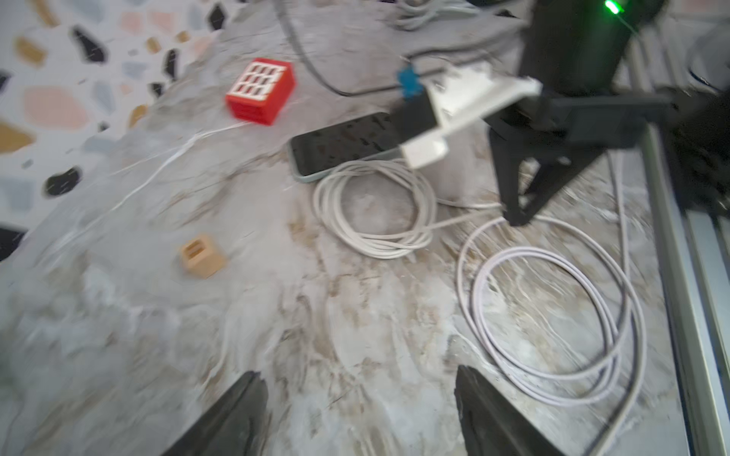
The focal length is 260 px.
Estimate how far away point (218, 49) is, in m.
0.48
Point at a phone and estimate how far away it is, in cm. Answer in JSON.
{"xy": [363, 138], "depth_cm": 35.5}
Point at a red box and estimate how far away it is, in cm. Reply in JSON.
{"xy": [259, 92], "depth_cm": 36.8}
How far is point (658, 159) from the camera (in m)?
0.34
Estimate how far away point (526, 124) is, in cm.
18.6
